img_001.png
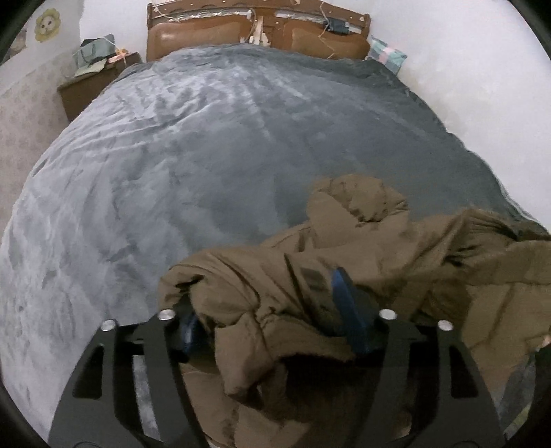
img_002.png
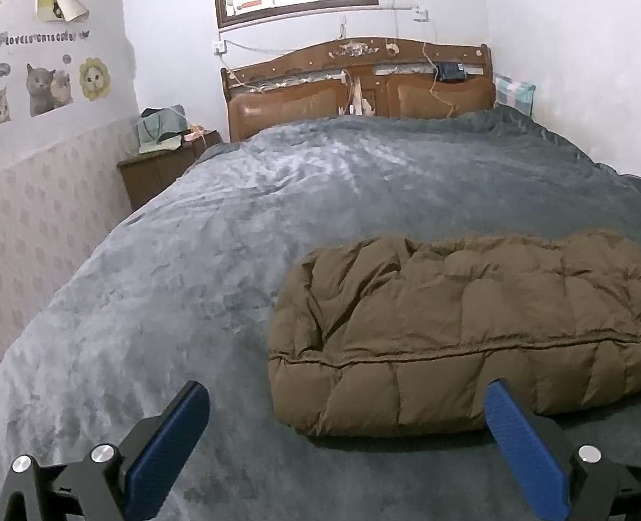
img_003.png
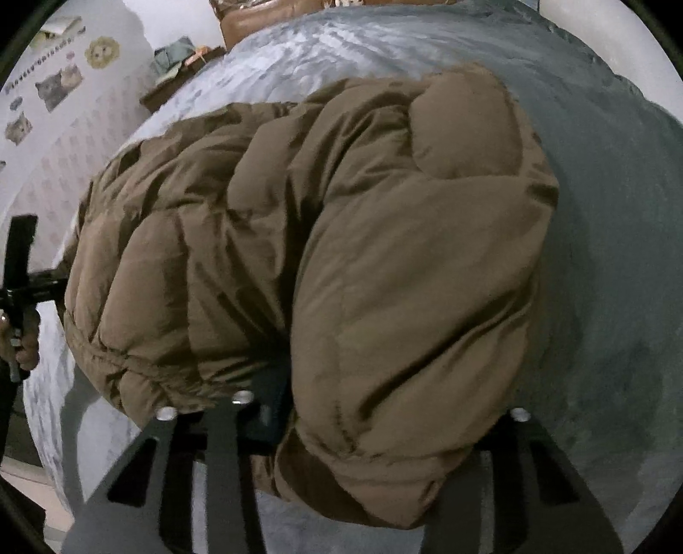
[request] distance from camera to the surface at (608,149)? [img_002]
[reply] It's 90.8 cm away.
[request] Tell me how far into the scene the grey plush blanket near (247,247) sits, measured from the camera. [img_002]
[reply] I'd estimate 65.8 cm.
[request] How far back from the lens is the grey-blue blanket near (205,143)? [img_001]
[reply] Looks like 42.1 cm.
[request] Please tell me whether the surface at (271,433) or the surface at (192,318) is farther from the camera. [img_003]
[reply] My answer is the surface at (192,318).
